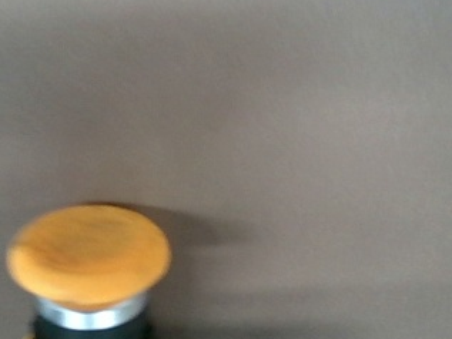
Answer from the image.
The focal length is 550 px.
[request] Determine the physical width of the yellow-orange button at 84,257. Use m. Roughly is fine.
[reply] 0.04 m.
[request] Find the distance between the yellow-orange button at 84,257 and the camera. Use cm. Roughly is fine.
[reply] 13 cm.
